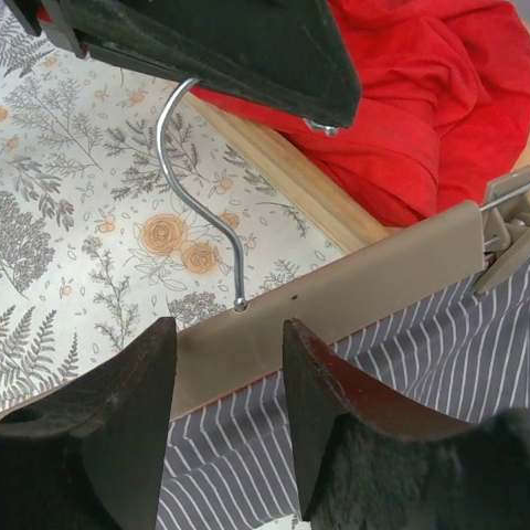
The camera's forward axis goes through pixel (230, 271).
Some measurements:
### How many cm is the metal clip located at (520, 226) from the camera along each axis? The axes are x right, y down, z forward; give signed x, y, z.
(11.5, -1.7, 18.8)

